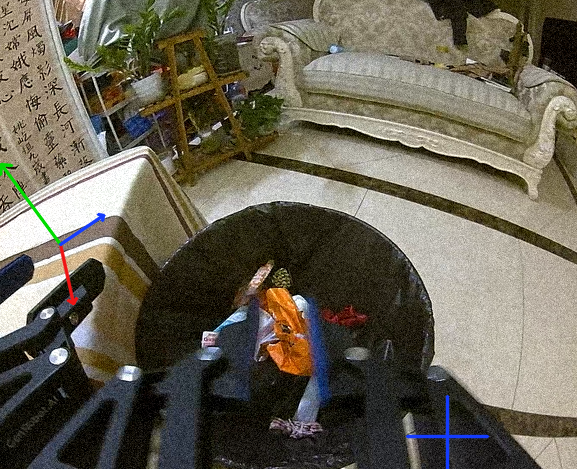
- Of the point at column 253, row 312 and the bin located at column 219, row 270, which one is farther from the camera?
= bin located at column 219, row 270
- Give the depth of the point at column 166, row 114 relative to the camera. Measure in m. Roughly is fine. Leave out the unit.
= 1.32
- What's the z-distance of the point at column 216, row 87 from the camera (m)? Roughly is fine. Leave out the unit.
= 1.07
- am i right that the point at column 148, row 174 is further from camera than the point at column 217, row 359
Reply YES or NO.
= YES
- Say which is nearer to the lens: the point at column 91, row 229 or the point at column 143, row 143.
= point at column 91, row 229
